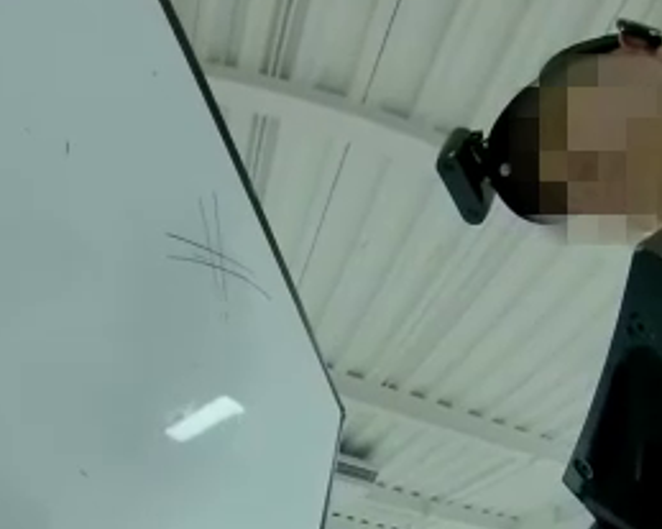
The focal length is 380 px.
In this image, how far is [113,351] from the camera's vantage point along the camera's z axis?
289 millimetres

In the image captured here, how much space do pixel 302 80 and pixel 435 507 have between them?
4.207m

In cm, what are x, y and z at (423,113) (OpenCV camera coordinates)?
(38.4, -64.6, 166.0)

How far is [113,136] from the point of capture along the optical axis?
0.336m

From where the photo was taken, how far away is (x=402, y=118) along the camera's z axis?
5.503ft

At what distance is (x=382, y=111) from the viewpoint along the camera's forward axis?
1668mm

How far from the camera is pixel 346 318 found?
242.9 cm

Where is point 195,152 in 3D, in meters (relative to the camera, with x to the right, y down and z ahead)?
(-0.160, -0.141, 0.463)

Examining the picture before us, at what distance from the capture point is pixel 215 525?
359 mm

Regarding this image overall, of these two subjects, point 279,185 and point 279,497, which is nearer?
point 279,497

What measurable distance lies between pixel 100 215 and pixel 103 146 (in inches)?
2.58

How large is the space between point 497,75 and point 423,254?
918 mm

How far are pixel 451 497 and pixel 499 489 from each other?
0.574 meters

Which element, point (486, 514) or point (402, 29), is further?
point (486, 514)

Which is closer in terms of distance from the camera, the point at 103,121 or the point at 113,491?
the point at 113,491

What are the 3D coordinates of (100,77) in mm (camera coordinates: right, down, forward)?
(-205, -184, 328)

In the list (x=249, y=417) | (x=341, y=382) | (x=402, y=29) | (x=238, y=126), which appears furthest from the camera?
(x=341, y=382)

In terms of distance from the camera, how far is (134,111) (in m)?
0.368

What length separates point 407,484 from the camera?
3.587m

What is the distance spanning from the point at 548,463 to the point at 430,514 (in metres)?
1.551

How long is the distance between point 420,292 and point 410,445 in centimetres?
166.5

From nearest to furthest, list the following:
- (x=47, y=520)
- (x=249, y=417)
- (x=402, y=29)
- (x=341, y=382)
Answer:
(x=47, y=520)
(x=249, y=417)
(x=402, y=29)
(x=341, y=382)

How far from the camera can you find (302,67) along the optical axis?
161.0 centimetres
